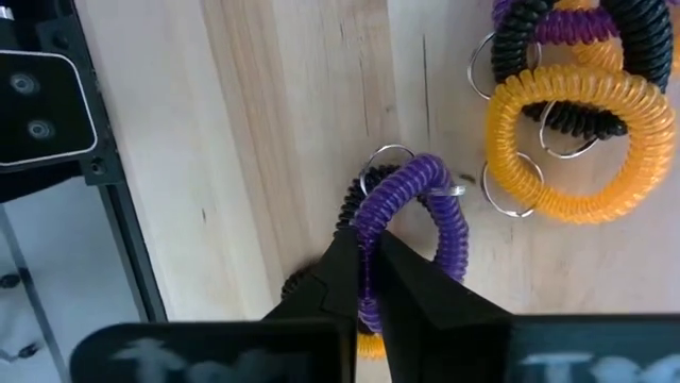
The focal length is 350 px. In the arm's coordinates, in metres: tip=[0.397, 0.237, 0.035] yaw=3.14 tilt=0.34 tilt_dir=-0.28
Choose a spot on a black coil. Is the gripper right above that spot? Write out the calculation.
Black coil: at (643, 20)
Where the gripper would land: (393, 213)
Error right in the picture: about 0.064 m
Error up in the picture: about 0.065 m
Picture right, in the arm's axes = (cos(yaw), sin(yaw)) = (cos(3.14), sin(3.14)) = (-1.000, 0.002)
Picture up, in the arm's axes = (-sin(yaw), cos(yaw)) = (-0.002, -1.000)
Move = error right * picture right + error up * picture up = 0.064 * (-1.000, 0.002) + 0.065 * (-0.002, -1.000) = (-0.064, -0.065) m
Target = tip + move = (0.397, 0.237) + (-0.064, -0.065) = (0.333, 0.172) m
Length of the move = sqrt((-0.064)^2 + (-0.065)^2) = 0.091 m
Lined up (within 0.02 m)? 0.091 >= 0.02, so no
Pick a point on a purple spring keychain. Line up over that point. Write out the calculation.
Purple spring keychain: at (421, 177)
Where the gripper would land: (393, 213)
Error right in the picture: about 0.013 m
Error up in the picture: about 0.022 m
Picture right, in the arm's axes = (cos(yaw), sin(yaw)) = (cos(3.14), sin(3.14)) = (-1.000, 0.002)
Picture up, in the arm's axes = (-sin(yaw), cos(yaw)) = (-0.002, -1.000)
Move = error right * picture right + error up * picture up = 0.013 * (-1.000, 0.002) + 0.022 * (-0.002, -1.000) = (-0.013, -0.022) m
Target = tip + move = (0.397, 0.237) + (-0.013, -0.022) = (0.384, 0.215) m
Length of the move = sqrt((-0.013)^2 + (-0.022)^2) = 0.026 m
Lined up before the move (within 0.02 m)? 0.026 >= 0.02, so no
